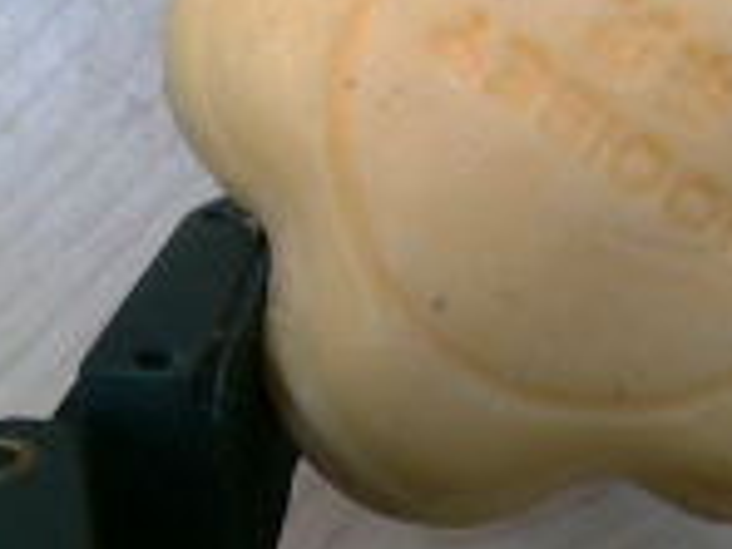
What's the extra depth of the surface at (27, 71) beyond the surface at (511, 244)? It's 0.075 m farther away.
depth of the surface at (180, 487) The surface at (180, 487) sits about 0.075 m away.
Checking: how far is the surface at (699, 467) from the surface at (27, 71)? Best guess: 0.106 m.
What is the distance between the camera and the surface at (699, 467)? Roughly 0.072 m from the viewpoint.
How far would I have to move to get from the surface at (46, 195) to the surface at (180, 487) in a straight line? The distance is about 0.082 m.
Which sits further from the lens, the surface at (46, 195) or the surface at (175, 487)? The surface at (46, 195) lies farther out.
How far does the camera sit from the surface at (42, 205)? Close to 0.148 m.
